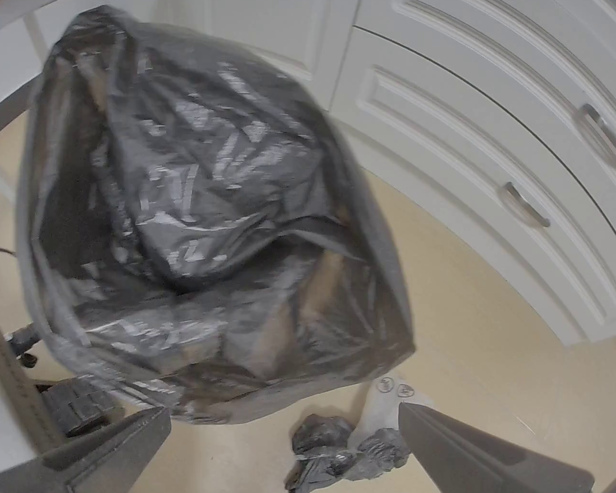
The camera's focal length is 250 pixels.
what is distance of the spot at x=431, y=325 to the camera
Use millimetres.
roughly 394 millimetres
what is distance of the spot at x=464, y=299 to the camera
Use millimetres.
roughly 437 millimetres
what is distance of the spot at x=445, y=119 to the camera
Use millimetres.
roughly 373 millimetres
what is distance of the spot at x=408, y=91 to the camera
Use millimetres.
roughly 377 millimetres
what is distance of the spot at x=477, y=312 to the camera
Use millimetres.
roughly 430 millimetres
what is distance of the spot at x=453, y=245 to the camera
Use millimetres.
roughly 496 millimetres
